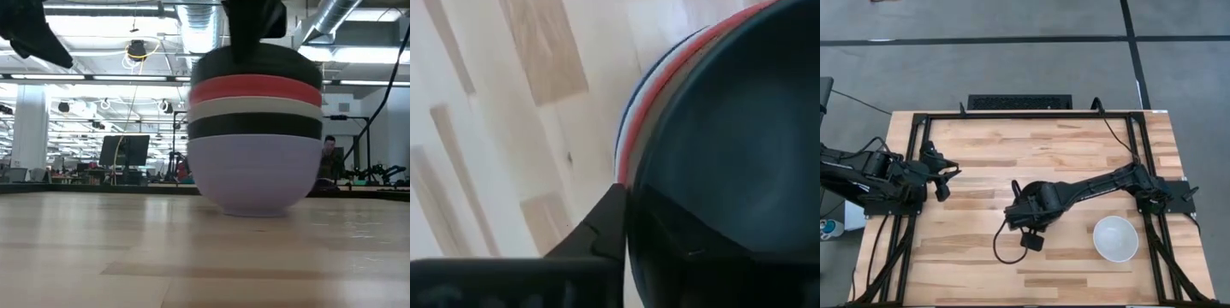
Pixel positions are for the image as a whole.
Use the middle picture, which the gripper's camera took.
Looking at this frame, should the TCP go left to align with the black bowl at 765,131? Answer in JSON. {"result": false}
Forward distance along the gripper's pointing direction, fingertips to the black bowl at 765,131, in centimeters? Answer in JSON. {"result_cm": 5.4}
